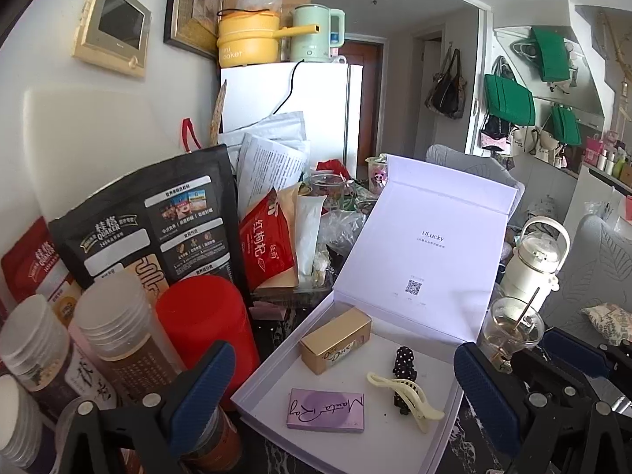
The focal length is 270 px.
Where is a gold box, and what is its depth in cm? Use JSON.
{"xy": [325, 346], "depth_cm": 32.9}
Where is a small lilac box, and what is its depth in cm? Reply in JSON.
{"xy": [312, 410], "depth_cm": 28.3}
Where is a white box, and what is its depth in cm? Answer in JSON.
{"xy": [435, 229], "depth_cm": 40.6}
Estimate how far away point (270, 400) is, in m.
0.30
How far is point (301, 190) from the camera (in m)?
0.58
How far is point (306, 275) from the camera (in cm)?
43.1
